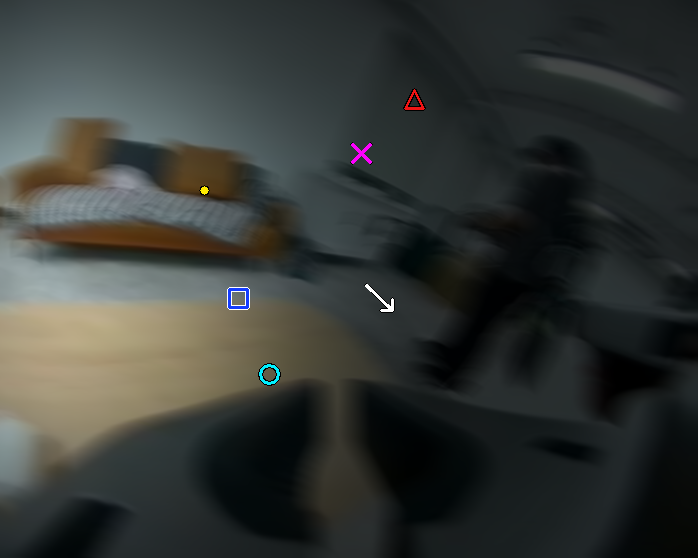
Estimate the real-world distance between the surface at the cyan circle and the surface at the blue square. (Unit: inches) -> 35.7
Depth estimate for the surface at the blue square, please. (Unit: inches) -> 44.5
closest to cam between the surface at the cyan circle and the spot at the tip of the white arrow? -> surface at the cyan circle
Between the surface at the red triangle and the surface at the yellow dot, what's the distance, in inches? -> 94.4
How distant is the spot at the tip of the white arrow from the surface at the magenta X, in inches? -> 66.0
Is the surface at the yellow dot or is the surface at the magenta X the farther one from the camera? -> surface at the magenta X
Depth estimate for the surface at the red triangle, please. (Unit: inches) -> 76.6
